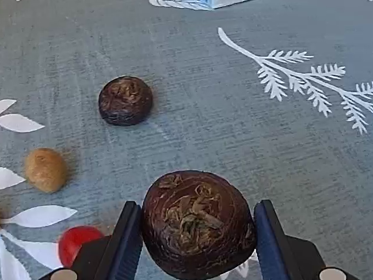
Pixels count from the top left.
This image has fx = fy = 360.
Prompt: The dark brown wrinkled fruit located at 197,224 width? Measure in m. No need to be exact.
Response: About 0.04m.

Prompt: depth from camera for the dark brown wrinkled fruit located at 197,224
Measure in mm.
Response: Roughly 106mm from the viewpoint.

